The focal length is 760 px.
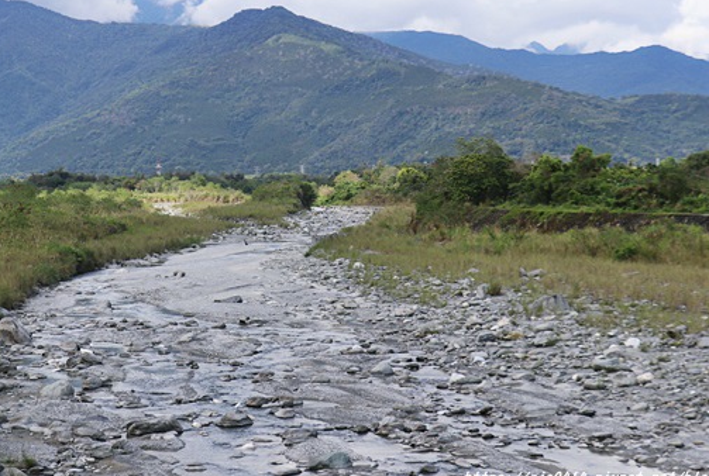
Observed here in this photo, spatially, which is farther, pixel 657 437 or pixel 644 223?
pixel 644 223

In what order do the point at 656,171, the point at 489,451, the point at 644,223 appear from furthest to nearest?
the point at 656,171, the point at 644,223, the point at 489,451

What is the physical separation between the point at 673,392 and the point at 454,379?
3.14m

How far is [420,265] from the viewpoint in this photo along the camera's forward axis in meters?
25.4

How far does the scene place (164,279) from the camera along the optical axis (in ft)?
90.5

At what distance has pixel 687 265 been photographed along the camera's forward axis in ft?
66.6

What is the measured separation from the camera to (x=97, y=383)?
1244 cm

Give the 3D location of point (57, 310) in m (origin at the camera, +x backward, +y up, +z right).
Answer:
(-20.46, -2.01, -8.17)

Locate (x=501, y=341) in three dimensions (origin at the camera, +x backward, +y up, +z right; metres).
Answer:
(-15.15, -1.96, 2.77)

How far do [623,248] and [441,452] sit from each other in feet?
48.8

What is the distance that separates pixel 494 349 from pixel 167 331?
25.0 ft

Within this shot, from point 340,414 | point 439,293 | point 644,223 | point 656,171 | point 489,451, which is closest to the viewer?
point 489,451

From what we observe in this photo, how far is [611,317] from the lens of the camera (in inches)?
608

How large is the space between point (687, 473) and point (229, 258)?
2879 centimetres

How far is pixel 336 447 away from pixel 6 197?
125ft

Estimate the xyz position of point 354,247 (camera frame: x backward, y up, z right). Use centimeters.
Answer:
(-3416, -39, -4)

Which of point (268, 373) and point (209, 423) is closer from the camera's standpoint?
point (209, 423)

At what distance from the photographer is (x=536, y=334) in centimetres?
1513

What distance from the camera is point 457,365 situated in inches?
542

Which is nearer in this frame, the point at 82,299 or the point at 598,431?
the point at 598,431

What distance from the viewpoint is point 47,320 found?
1885 centimetres

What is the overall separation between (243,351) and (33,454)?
6942 millimetres

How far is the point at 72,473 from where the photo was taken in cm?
826
